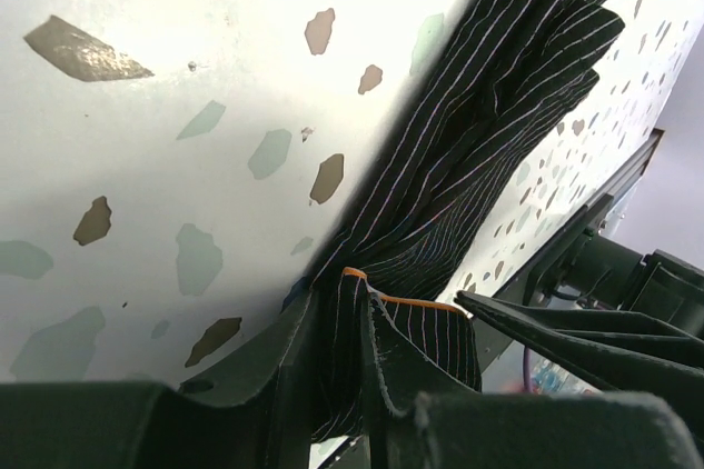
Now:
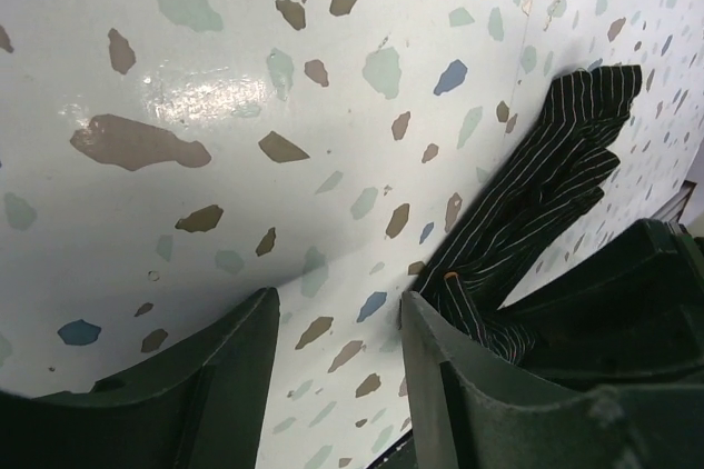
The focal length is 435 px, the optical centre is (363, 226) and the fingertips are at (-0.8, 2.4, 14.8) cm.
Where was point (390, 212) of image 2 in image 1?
[315, 167]
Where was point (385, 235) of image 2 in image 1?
[309, 199]
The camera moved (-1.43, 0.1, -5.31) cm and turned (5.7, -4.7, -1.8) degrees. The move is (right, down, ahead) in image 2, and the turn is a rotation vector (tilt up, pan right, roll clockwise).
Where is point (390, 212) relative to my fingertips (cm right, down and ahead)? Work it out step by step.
In image 1: (315, 167)
Lens distortion: small
Corrected for the turn = (315, 167) rotated by (-5.7, 4.7, 1.8) degrees = (352, 210)
Disparity in x = 352 - 390 = -38 px
Pixels from centre = 352 - 363 = -11 px
Depth = (focal length * move right - pixels from centre * move ahead) / disparity = (435 * (-1.43) - (-11) * (-5.31)) / (-38) = (-622.05 - 58.41) / (-38) = -680.46 / (-38) = 17.9 cm
Right of the camera = (x - centre x) * depth / focal length = (390 - 363) * 17.9 / 435 = 1.1 cm
Down from the camera = (y - centre y) * depth / focal length = (212 - 226) * 17.9 / 435 = -0.6 cm
From the fingertips = (right, down, depth) - fingertips = (1.1, -0.6, 17.9) - (-0.8, 2.4, 14.8) = (1.9, -3.0, 3.1) cm
Between the fingers? no
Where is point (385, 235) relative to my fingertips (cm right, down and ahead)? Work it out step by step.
In image 1: (309, 199)
Lens distortion: small
Corrected for the turn = (309, 199) rotated by (-5.7, 4.7, 1.8) degrees = (345, 241)
Disparity in x = 345 - 385 = -40 px
Pixels from centre = 345 - 363 = -18 px
Depth = (focal length * move right - pixels from centre * move ahead) / disparity = (435 * (-1.43) - (-18) * (-5.31)) / (-40) = (-622.05 - 95.58) / (-40) = -717.63 / (-40) = 17.9 cm
Right of the camera = (x - centre x) * depth / focal length = (385 - 363) * 17.9 / 435 = 0.9 cm
Down from the camera = (y - centre y) * depth / focal length = (235 - 226) * 17.9 / 435 = 0.4 cm
From the fingertips = (right, down, depth) - fingertips = (0.9, 0.4, 17.9) - (-0.8, 2.4, 14.8) = (1.7, -2.0, 3.1) cm
Between the fingers? no
